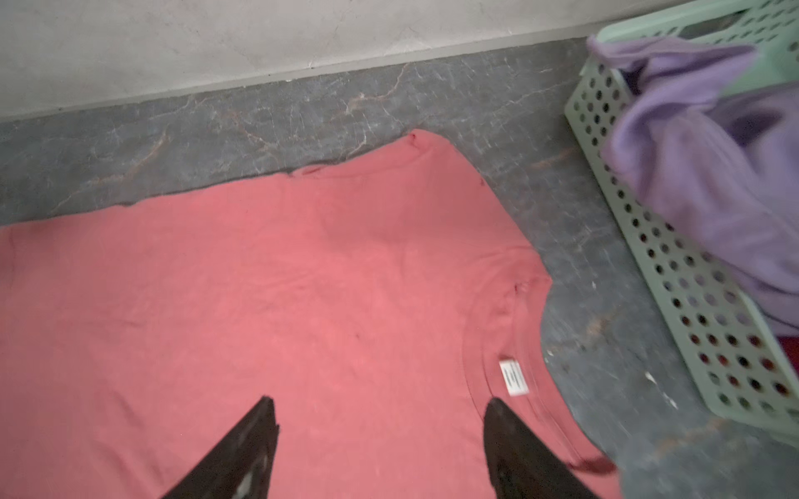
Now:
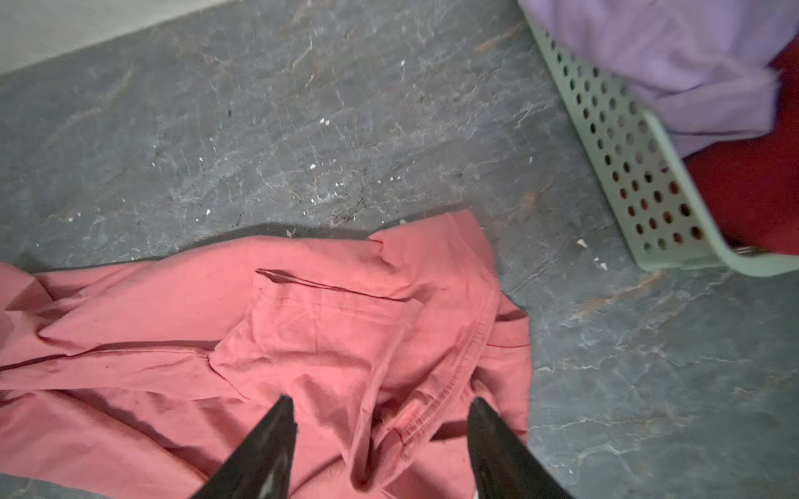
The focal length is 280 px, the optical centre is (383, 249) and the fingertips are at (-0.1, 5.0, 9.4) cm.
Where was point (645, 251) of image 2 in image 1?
[720, 401]
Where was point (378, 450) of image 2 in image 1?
out of view
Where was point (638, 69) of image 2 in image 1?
[742, 260]
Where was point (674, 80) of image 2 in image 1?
[783, 281]
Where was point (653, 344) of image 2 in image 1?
[728, 492]
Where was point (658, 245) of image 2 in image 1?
[739, 403]
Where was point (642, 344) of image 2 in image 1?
[718, 492]
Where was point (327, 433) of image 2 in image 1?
out of view
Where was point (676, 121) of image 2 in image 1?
[779, 312]
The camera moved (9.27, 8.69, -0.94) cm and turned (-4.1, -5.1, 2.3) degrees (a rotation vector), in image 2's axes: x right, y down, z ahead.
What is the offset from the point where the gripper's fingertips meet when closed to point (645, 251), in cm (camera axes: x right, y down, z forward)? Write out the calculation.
Match in image 1: (720, 401)
Lens distortion: small
With the camera's turn undone = (720, 401) rotated by (4.1, 5.1, -2.3) degrees = (780, 378)
Shift in x = 780 − 645 = 135 px
Pixels from centre = 780 − 383 = 397 px
Depth = (focal length × move right − pixels from centre × move ahead) ÷ shift = (280 × 9.27 − 397 × (-0.94)) ÷ 135 = (2595.6 − (-373.18)) ÷ 135 = 2968.78 ÷ 135 = 22.0 cm
Right of the camera = (x − centre x) × depth ÷ focal length = (645 − 383) × 22.0 ÷ 280 = 20.6 cm
Down from the camera = (y − centre y) × depth ÷ focal length = (251 − 249) × 22.0 ÷ 280 = 0.2 cm
Offset = (right, down, depth) − fingertips = (20.6, 0.2, 22.0) − (-0.1, 5.0, 9.4) = (20.7, -4.8, 12.6) cm
Would the fingertips close on that exact spot? no
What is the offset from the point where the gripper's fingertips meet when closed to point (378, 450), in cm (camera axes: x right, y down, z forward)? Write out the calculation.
Match in image 1: out of view, so can't triangulate
Estimated depth ≈ 22.6 cm
Right of the camera ≈ -0.4 cm
Down from the camera ≈ 15.2 cm
Offset = (right, down, depth) − fingertips = (-0.4, 15.2, 22.6) − (-0.1, 5.0, 9.4) = (-0.3, 10.2, 13.2) cm
Would the fingertips close on that exact spot? no
